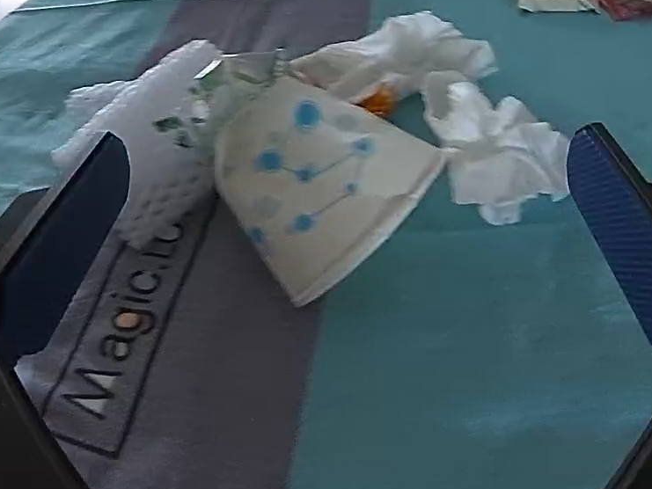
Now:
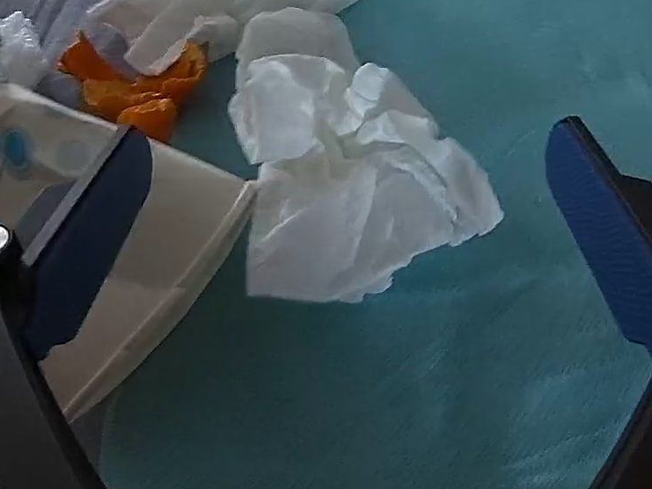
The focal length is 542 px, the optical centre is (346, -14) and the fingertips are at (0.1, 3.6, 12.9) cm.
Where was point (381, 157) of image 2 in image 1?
[510, 152]
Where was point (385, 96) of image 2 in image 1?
[517, 116]
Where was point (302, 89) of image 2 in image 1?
[473, 105]
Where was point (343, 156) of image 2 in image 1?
[491, 147]
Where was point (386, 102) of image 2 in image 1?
[517, 119]
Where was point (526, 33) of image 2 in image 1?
[587, 103]
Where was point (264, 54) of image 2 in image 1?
[452, 84]
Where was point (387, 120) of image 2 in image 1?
[517, 130]
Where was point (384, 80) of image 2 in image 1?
[517, 107]
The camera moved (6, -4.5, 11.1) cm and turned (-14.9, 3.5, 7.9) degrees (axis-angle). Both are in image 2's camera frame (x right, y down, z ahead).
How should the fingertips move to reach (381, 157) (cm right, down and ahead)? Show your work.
Match in image 1: (510, 152)
Lens distortion: large, but it has little effect on this depth
Corrected for the turn = (510, 152) rotated by (14.9, -3.5, -7.9) degrees = (480, -15)
Parallax in y = -15 - 157 = -172 px
Pixels from centre = -15 - (-14) = -1 px
Depth = (focal length * move down - pixels from centre * move ahead) / parallax = (542 * (-4.5) - (-1) * 11.1) / (-172) = (-2439 - (-11.1)) / (-172) = -2427.9 / (-172) = 14.1 cm
Right of the camera ≈ 0.9 cm
Down from the camera ≈ 4.6 cm
From the fingertips = (right, down, depth) - fingertips = (0.9, 4.6, 14.1) - (0.1, 3.6, 12.9) = (0.8, 1.0, 1.2) cm
Between the fingers? maybe
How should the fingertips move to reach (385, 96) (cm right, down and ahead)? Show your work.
Match in image 1: (517, 116)
Lens distortion: small
Corrected for the turn = (517, 116) rotated by (14.9, -3.5, -7.9) degrees = (484, -49)
Parallax in y = -49 - 96 = -145 px
Pixels from centre = -49 - (-14) = -35 px
Depth = (focal length * move down - pixels from centre * move ahead) / parallax = (542 * (-4.5) - (-35) * 11.1) / (-145) = (-2439 - (-388.5)) / (-145) = -2050.5 / (-145) = 14.1 cm
Right of the camera = (x - centre x) * depth / focal length = (385 - 346) * 14.1 / 542 = 1.0 cm
Down from the camera = (y - centre y) * depth / focal length = (96 - (-14)) * 14.1 / 542 = 2.9 cm
From the fingertips = (right, down, depth) - fingertips = (1.0, 2.9, 14.1) - (0.1, 3.6, 12.9) = (0.9, -0.7, 1.2) cm
Between the fingers? maybe
